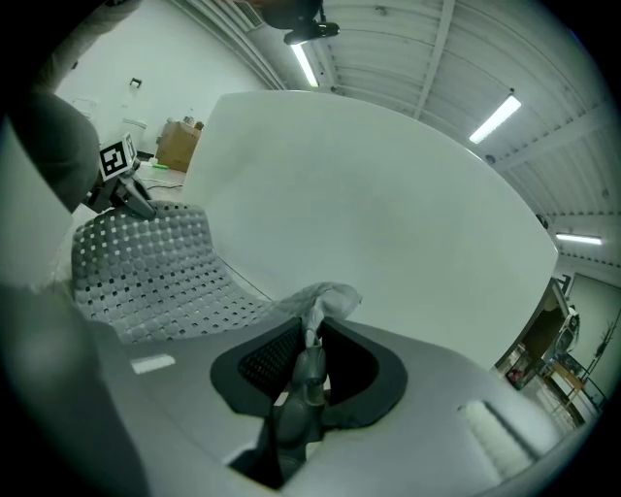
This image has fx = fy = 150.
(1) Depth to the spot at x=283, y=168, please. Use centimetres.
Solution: 33.5
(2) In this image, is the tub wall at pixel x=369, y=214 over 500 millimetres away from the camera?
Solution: No.
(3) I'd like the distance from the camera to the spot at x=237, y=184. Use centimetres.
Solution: 38.5
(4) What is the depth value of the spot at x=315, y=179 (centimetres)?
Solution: 31.6
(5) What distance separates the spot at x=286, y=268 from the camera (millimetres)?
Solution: 369
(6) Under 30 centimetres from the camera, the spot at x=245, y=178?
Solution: No.
